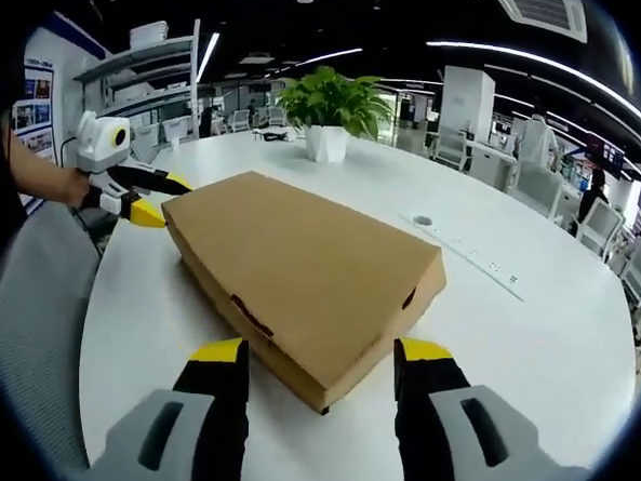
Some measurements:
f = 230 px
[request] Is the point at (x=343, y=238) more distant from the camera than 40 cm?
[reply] No.
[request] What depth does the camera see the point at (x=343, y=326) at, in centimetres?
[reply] Roughly 11.4 cm from the viewpoint.
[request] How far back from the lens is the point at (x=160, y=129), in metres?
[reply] It's roughly 1.779 m from the lens.
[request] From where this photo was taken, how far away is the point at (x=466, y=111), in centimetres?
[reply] Somewhere near 387.3 cm.
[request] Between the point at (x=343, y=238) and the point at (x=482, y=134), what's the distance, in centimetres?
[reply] The distance is about 595.6 cm.
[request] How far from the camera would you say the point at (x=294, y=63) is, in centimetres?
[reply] Somewhere near 523.3 cm.
